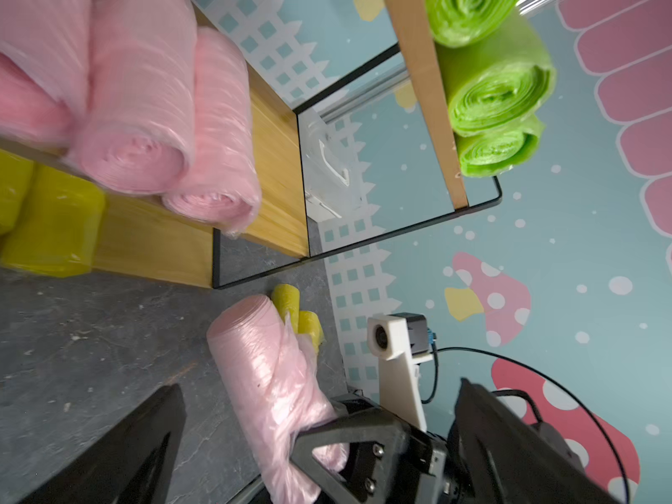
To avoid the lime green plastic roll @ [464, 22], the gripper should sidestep left.
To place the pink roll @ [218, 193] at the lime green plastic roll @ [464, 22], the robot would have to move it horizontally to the right in the image.
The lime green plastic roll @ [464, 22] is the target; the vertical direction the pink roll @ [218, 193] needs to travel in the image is up.
